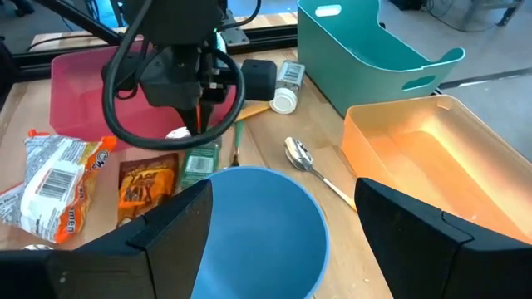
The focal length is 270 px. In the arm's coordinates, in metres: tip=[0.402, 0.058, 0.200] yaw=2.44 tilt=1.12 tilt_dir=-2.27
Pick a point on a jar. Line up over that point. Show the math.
Jar: at (288, 85)
Going straight down, the gripper lands: below the picture
Error right in the picture ≈ 0.026 m
Error up in the picture ≈ 0.326 m
Picture right, in the arm's axes = (cos(yaw), sin(yaw)) = (cos(2.44), sin(2.44)) = (-0.764, 0.645)
Picture up, in the arm's axes = (-sin(yaw), cos(yaw)) = (-0.645, -0.764)
Move = error right × picture right + error up × picture up = 0.026 × (-0.764, 0.645) + 0.326 × (-0.645, -0.764) = (-0.230, -0.232) m
Goal = tip + move = (0.402, 0.058) + (-0.230, -0.232) = (0.172, -0.174) m
Length of the move = √((-0.230)² + (-0.232)²) = 0.327 m
Already lined up (within 0.02 m)? 0.327 ≥ 0.02, so no
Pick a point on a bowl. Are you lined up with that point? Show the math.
Bowl: at (253, 224)
Going straight down, the gripper lands: below the picture
Error right in the picture ≈ -0.025 m
Error up in the picture ≈ 0.087 m
Picture right, in the arm's axes = (cos(yaw), sin(yaw)) = (cos(2.44), sin(2.44)) = (-0.764, 0.645)
Picture up, in the arm's axes = (-sin(yaw), cos(yaw)) = (-0.645, -0.764)
Move = error right × picture right + error up × picture up = -0.025 × (-0.764, 0.645) + 0.087 × (-0.645, -0.764) = (-0.037, -0.083) m
Goal = tip + move = (0.402, 0.058) + (-0.037, -0.083) = (0.365, -0.025) m
Length of the move = √((-0.037)² + (-0.083)²) = 0.091 m
Lined up (within 0.02 m)? 0.091 ≥ 0.02, so no
